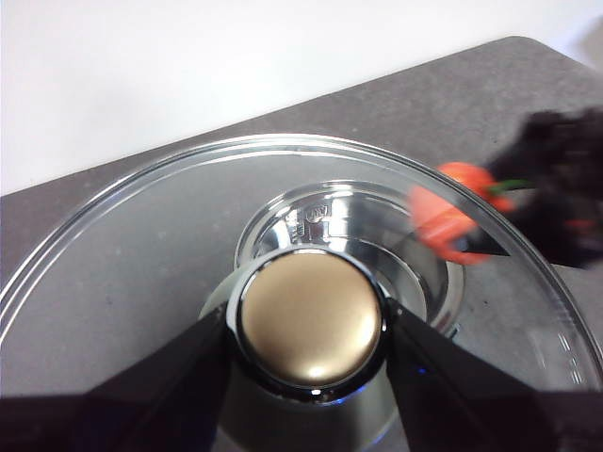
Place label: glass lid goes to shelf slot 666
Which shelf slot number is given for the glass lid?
The glass lid goes to shelf slot 666.
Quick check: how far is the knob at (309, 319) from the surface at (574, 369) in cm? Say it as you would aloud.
thirteen centimetres
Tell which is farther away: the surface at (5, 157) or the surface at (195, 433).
the surface at (5, 157)
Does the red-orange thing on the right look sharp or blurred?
Blurred
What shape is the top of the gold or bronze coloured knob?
The top of the knob is round.
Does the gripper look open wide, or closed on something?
The gripper looks closed on something, with its dark fingers on either side of it.
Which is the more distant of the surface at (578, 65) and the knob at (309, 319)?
the surface at (578, 65)
